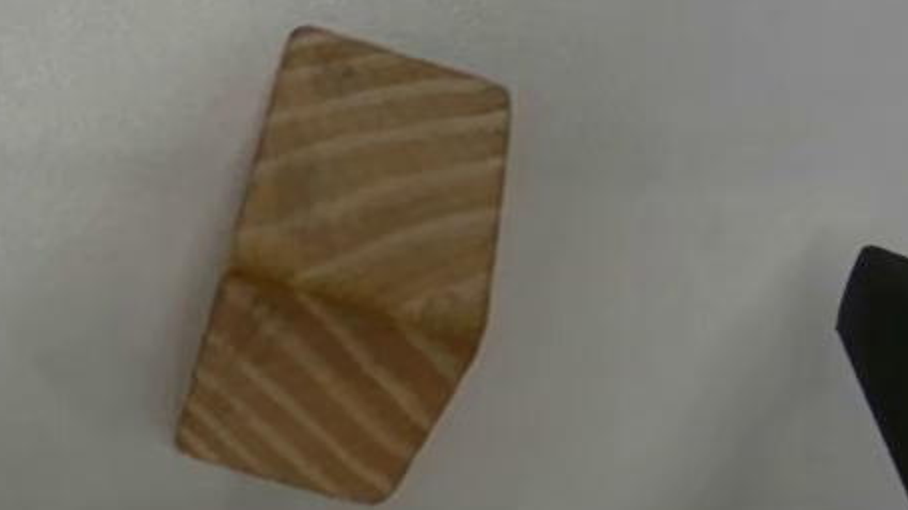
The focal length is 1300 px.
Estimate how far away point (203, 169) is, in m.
0.140
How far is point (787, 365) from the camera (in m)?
0.145
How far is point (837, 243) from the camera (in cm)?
14.3
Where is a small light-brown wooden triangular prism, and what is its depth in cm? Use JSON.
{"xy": [355, 293], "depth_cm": 11.8}
